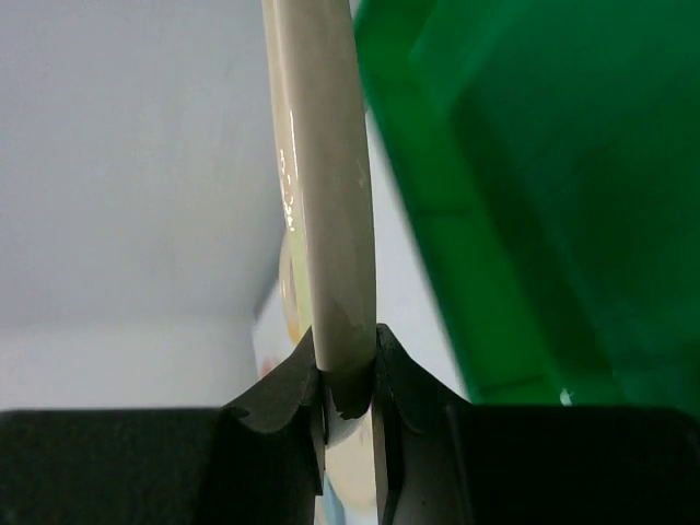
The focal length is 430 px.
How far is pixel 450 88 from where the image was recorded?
1.087 ft

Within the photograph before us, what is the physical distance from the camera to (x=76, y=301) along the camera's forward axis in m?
0.789

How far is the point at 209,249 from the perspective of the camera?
0.752 meters

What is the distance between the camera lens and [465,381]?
9.71 inches

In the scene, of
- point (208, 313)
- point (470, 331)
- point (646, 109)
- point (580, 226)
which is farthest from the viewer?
point (208, 313)

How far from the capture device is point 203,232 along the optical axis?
2.312ft

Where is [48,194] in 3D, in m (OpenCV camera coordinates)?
(-0.401, -0.096, 0.551)

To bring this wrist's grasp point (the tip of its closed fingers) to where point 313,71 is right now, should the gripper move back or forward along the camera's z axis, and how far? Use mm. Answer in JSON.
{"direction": "back", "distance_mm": 64}

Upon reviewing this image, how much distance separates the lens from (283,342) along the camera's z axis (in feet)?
2.686

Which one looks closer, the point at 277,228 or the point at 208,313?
the point at 277,228

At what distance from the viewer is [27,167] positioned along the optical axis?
507 millimetres

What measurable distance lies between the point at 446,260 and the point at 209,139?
15.35 inches

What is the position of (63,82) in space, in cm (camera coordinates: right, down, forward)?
(-29.7, -18.7, 43.0)

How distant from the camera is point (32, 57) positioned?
402 millimetres

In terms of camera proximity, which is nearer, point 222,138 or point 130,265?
point 222,138

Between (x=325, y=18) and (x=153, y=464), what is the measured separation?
0.083 metres

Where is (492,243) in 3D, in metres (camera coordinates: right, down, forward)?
(0.093, -0.017, 0.296)

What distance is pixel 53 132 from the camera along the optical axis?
0.476 metres

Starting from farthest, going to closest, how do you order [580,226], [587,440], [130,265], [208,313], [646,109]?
1. [208,313]
2. [130,265]
3. [580,226]
4. [646,109]
5. [587,440]

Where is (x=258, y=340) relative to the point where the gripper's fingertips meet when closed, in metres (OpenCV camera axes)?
(-0.232, 0.151, 0.870)

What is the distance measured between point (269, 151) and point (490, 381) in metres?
0.447

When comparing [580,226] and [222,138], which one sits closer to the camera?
[580,226]

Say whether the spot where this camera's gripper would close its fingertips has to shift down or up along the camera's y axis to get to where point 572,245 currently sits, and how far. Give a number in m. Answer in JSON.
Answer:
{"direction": "up", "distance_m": 0.034}

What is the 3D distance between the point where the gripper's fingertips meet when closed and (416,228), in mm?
157

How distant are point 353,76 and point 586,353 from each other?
0.705ft

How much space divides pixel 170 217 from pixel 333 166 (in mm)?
630

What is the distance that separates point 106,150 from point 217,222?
7.99 inches
